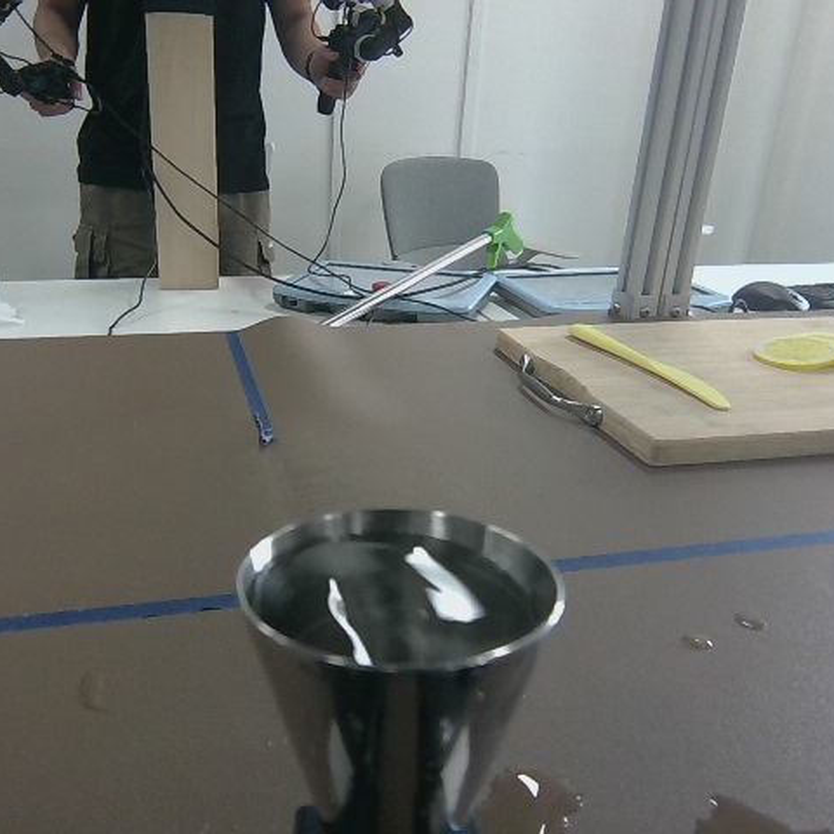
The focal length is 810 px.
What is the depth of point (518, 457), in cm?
47.7
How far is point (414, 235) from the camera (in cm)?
229.5
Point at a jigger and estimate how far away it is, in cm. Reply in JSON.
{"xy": [400, 621], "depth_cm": 19.1}
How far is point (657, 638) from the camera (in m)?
0.323
